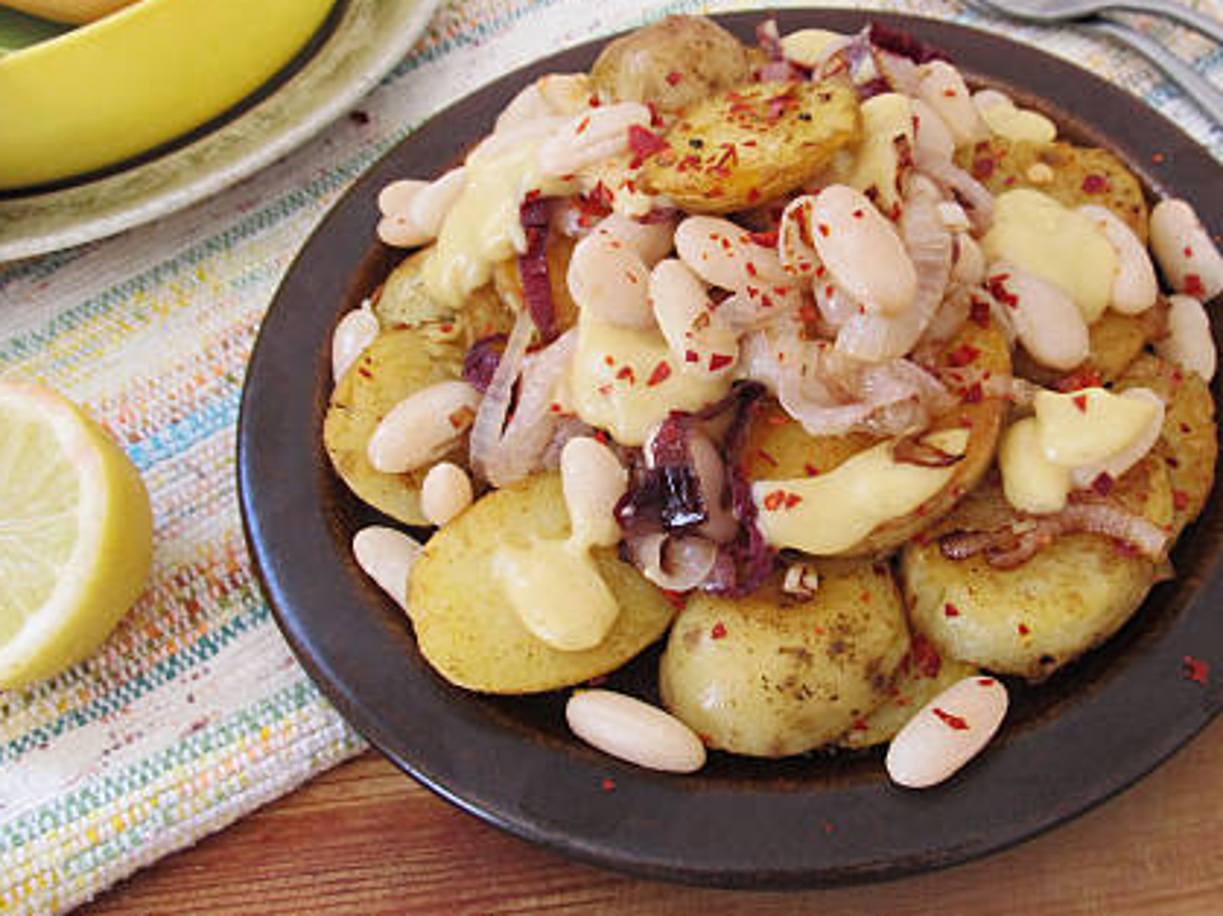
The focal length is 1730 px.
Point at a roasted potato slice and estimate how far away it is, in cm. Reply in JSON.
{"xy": [830, 450], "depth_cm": 29.4}
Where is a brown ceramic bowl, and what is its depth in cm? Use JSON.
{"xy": [818, 789], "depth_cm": 27.1}
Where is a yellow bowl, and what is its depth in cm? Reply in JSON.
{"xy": [161, 30], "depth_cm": 38.9}
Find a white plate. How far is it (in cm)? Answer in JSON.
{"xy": [217, 147], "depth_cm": 41.4}
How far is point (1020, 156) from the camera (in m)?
0.343
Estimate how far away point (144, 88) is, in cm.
39.6
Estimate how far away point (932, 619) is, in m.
0.292
